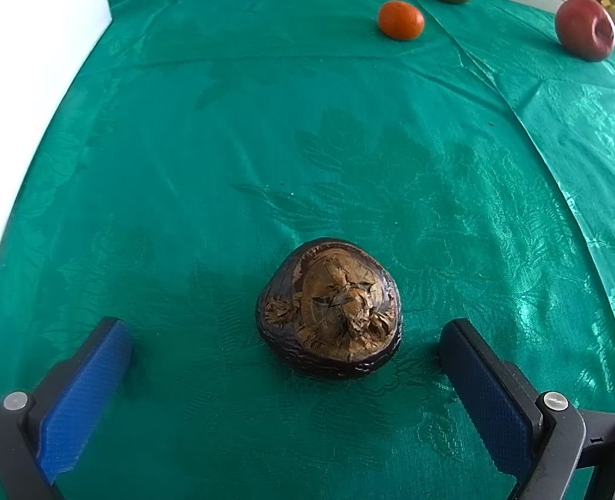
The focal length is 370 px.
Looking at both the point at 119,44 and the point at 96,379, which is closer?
the point at 96,379

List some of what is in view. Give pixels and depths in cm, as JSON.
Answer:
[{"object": "dark fruit", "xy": [328, 308], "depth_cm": 9.6}]

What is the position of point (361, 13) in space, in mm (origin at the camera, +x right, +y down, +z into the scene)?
(46, -186, 248)

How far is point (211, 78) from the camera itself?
0.188 m

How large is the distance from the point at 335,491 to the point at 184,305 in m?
0.078

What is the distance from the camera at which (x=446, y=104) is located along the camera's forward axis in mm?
186

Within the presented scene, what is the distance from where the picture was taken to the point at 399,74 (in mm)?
200

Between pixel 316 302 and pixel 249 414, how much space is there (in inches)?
1.62

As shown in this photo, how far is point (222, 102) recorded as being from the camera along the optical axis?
17.6 centimetres

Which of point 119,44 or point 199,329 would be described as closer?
point 199,329

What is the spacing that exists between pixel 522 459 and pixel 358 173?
0.125 metres

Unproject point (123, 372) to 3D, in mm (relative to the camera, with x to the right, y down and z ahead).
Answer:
(-57, 40, 102)

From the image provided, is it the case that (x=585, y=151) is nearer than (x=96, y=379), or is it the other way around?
(x=96, y=379)

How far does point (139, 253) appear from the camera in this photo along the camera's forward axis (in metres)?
0.128

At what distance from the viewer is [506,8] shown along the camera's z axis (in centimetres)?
30.9

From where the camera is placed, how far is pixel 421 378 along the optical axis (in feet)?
0.362

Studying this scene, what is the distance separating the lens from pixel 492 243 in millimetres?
138

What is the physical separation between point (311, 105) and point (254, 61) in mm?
57
